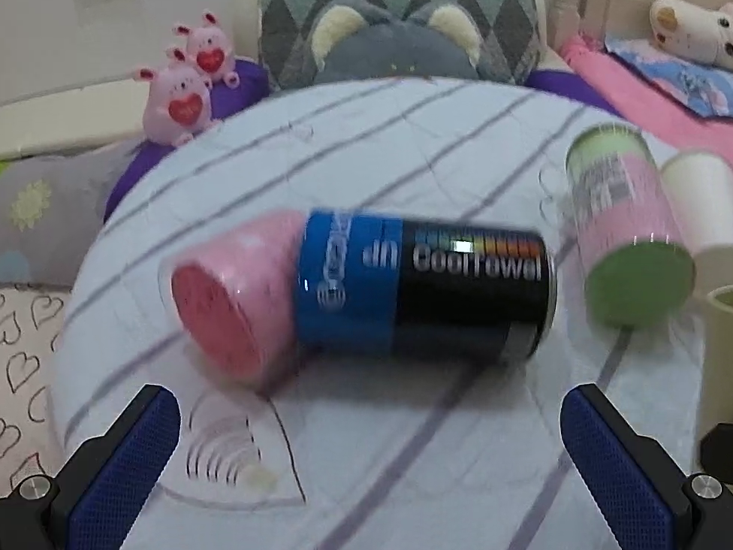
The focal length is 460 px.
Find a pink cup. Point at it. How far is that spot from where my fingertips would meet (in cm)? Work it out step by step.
Where the fingertips would meet: pixel (366, 375), depth ≈ 13.1 cm
Pink cup: pixel (233, 285), depth ≈ 17.1 cm
Ahead = object depth − fingertip depth = 17.1 − 13.1 = 4.0 cm
Right of the fingertips ≈ -5.1 cm
Down from the fingertips ≈ -2.3 cm
Distance = √(ahead² + right² + down²) = √(4.0² + (-5.1)² + (-2.3)²) = 6.9 cm
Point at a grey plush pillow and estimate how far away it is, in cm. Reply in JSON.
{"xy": [24, 220], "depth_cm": 78.2}
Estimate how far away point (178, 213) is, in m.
0.30
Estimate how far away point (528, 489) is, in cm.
16.5
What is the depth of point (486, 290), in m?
0.18
